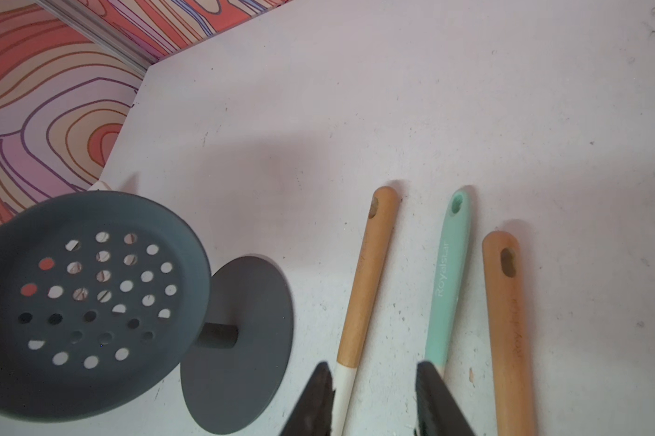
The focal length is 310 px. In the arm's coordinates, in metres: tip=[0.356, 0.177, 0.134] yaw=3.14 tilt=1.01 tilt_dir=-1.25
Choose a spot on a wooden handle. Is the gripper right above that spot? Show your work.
Wooden handle: at (507, 320)
Where the gripper would land: (469, 375)
Error right in the image ≈ 0.029 m
Error up in the image ≈ 0.027 m
Image right, in the arm's axes = (cos(yaw), sin(yaw)) = (cos(3.14), sin(3.14)) = (-1.000, 0.002)
Image up, in the arm's axes = (-sin(yaw), cos(yaw)) = (-0.002, -1.000)
Move = error right · image right + error up · image up = 0.029 · (-1.000, 0.002) + 0.027 · (-0.002, -1.000) = (-0.029, -0.027) m
Target = tip + move = (0.356, 0.177) + (-0.029, -0.027) = (0.327, 0.150) m
Length of the move = √((-0.029)² + (-0.027)²) = 0.040 m
Lined up (within 0.02 m)? 0.040 ≥ 0.02, so no
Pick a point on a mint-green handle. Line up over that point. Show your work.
Mint-green handle: at (458, 217)
Where the gripper would land: (469, 375)
Error right in the image ≈ 0.008 m (measured parallel to the ground, though from here the point appears left of the landing spot)
Error up in the image ≈ 0.092 m
Image right, in the arm's axes = (cos(yaw), sin(yaw)) = (cos(3.14), sin(3.14)) = (-1.000, 0.002)
Image up, in the arm's axes = (-sin(yaw), cos(yaw)) = (-0.002, -1.000)
Move = error right · image right + error up · image up = 0.008 · (-1.000, 0.002) + 0.092 · (-0.002, -1.000) = (-0.008, -0.092) m
Target = tip + move = (0.356, 0.177) + (-0.008, -0.092) = (0.348, 0.085) m
Length of the move = √((-0.008)² + (-0.092)²) = 0.092 m
Already lined up (within 0.02 m)? 0.092 ≥ 0.02, so no
